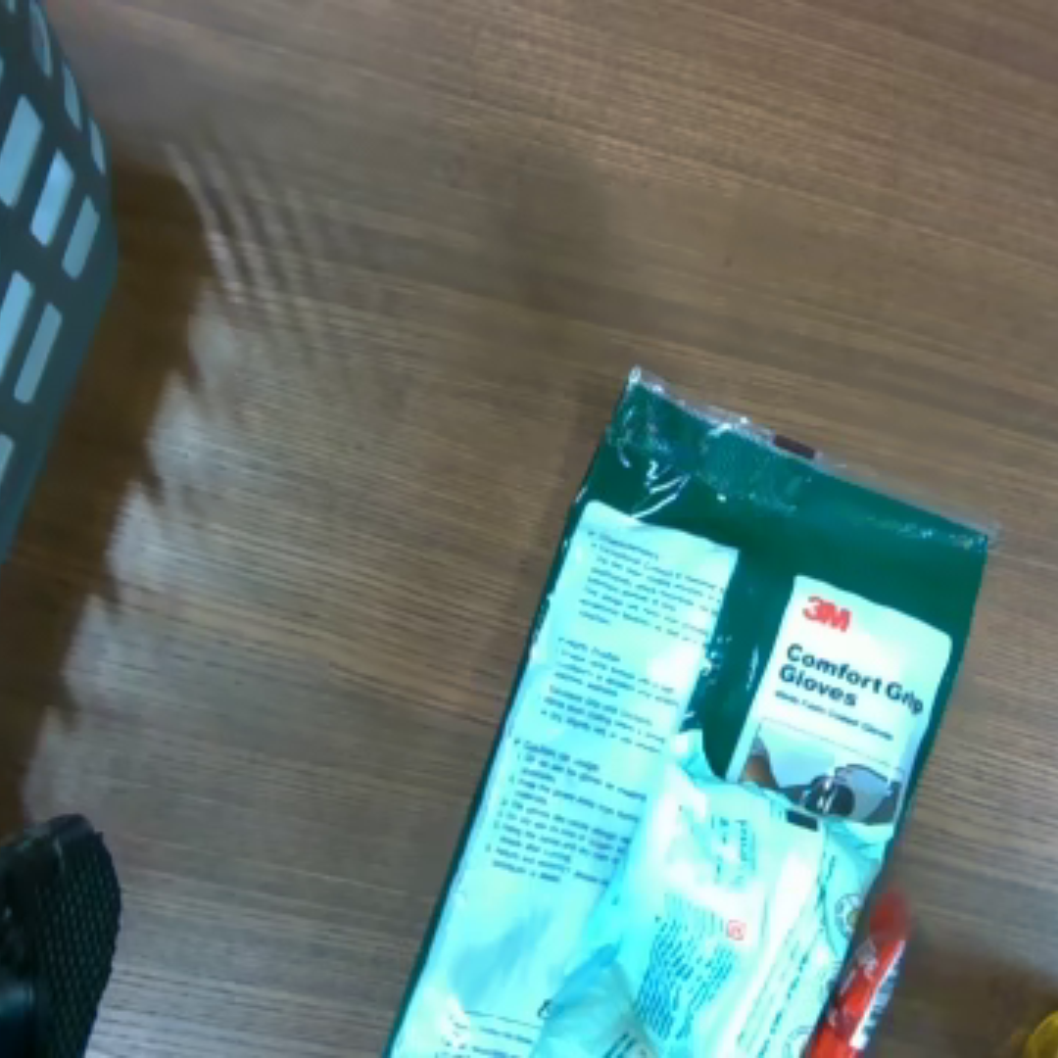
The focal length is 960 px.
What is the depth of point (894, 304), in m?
0.338
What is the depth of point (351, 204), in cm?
31.6
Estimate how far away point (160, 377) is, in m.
0.301
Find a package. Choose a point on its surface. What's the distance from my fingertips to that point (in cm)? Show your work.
Where the fingertips would meet: pixel (605, 868), depth: about 9.5 cm
Package: pixel (750, 627), depth: about 30.0 cm
Ahead = object depth - fingertip depth = 30.0 - 9.5 = 20.5 cm
Right of the fingertips: about 4.4 cm
Down from the fingertips: about -0.3 cm
Distance = sqrt(ahead^2 + right^2 + down^2) = sqrt(20.5^2 + 4.4^2 + (-0.3)^2) = 21.0 cm
